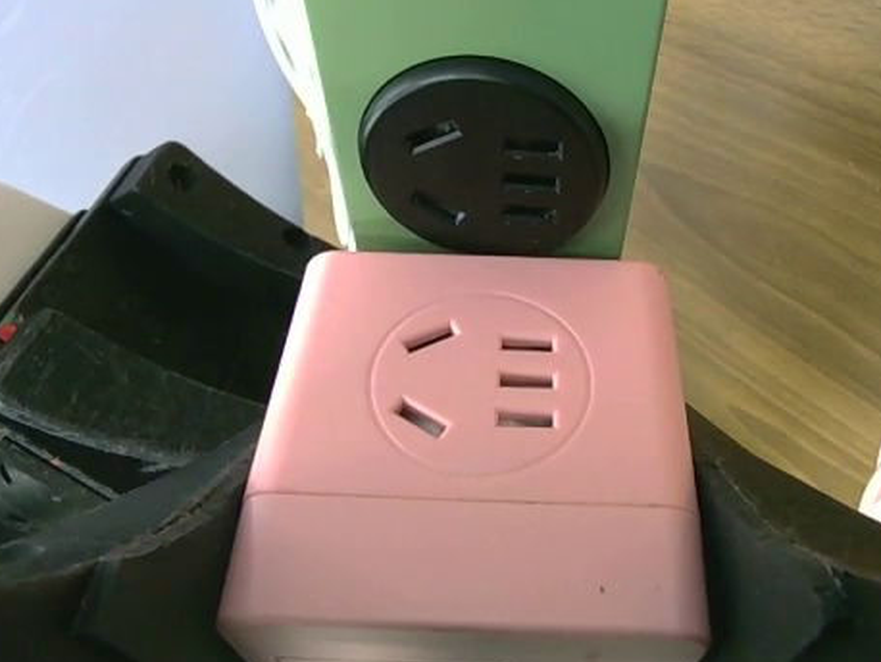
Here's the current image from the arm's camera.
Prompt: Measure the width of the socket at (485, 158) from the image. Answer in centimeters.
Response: 3.6 centimeters

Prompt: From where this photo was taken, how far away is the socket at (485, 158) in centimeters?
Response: 11.2 centimeters

